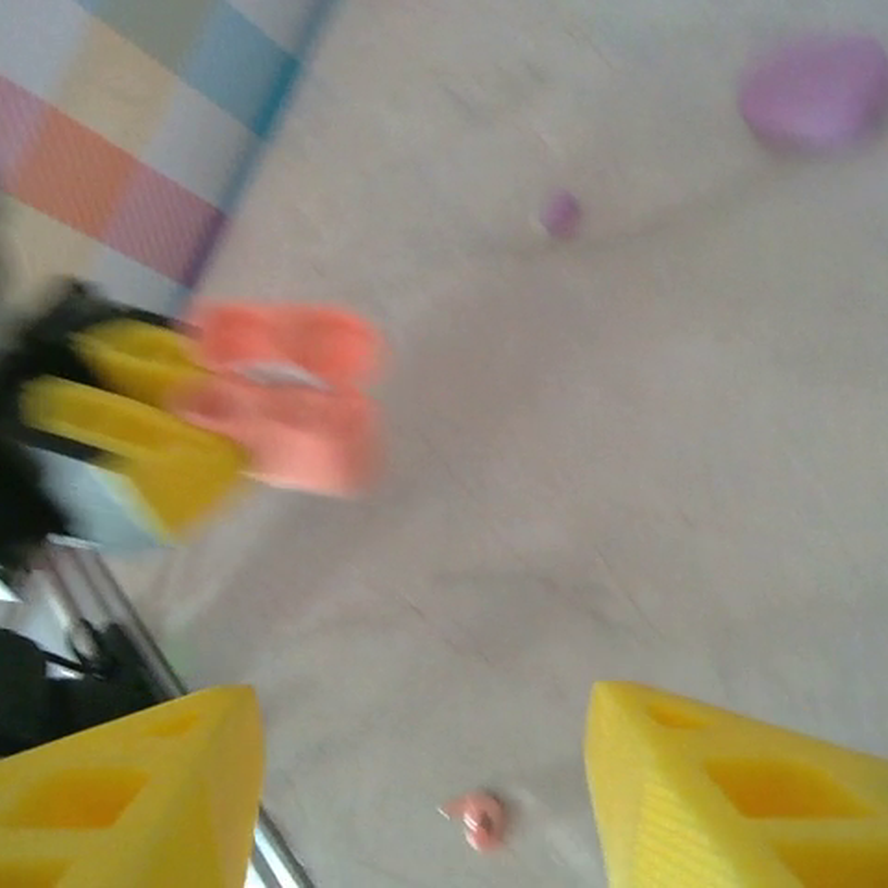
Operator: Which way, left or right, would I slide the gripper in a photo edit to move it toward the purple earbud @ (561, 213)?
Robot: right
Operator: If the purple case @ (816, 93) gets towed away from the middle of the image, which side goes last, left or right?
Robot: left
